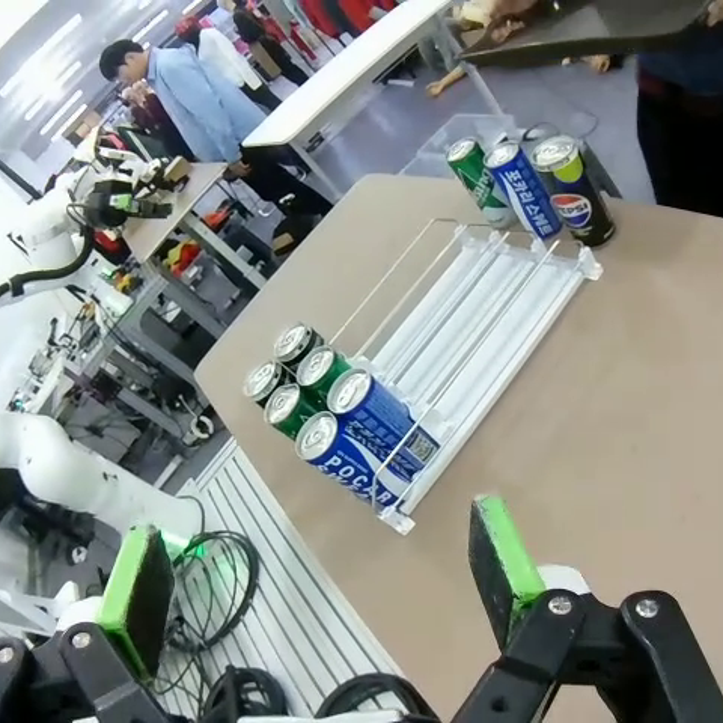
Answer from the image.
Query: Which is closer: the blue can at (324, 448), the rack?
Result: blue can
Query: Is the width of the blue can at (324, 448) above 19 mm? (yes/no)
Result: Yes.
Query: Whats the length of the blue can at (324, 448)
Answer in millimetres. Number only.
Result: 126
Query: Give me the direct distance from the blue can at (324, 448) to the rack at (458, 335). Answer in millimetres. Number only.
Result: 261
